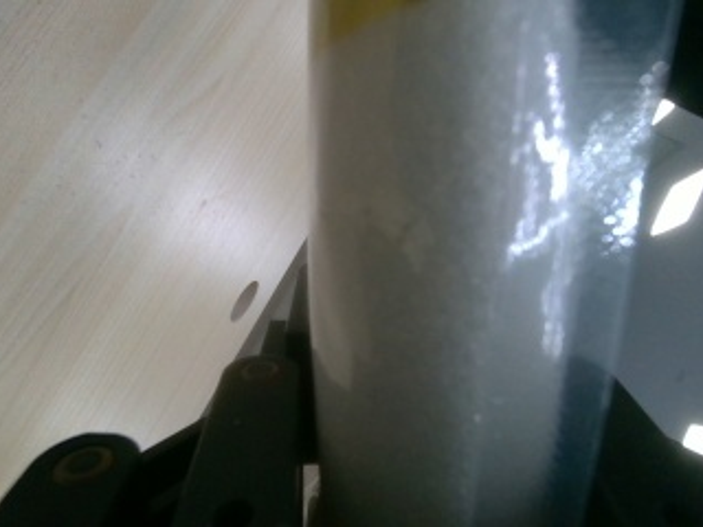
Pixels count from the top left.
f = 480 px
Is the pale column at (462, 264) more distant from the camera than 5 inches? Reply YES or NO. NO
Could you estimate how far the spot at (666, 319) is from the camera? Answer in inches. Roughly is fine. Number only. 40
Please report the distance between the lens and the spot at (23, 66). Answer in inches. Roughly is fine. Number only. 6
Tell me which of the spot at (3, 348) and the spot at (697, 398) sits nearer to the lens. spot at (3, 348)
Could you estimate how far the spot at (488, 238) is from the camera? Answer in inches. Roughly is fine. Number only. 2
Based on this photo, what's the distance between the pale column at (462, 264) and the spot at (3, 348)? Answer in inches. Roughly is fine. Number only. 8
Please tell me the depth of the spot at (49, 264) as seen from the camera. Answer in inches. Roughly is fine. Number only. 7
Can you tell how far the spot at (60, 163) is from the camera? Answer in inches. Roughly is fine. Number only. 7
